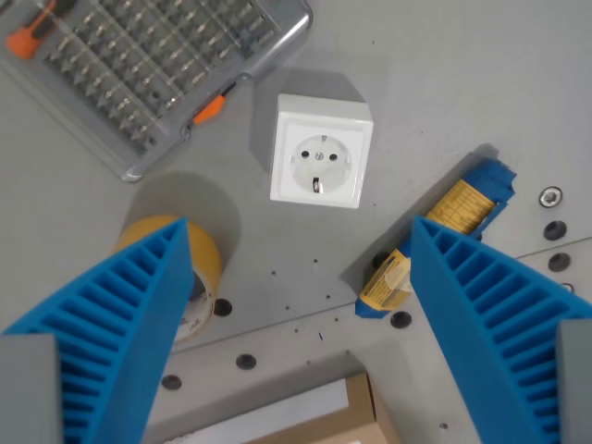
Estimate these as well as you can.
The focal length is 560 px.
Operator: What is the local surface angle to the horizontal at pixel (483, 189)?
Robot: 44 deg
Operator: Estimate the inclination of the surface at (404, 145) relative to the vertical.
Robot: 90 deg
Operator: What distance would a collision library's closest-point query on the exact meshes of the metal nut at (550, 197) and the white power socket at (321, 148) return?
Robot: 150 mm
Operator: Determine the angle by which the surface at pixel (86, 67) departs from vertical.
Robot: 87 deg
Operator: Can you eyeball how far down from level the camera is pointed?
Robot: 64 deg
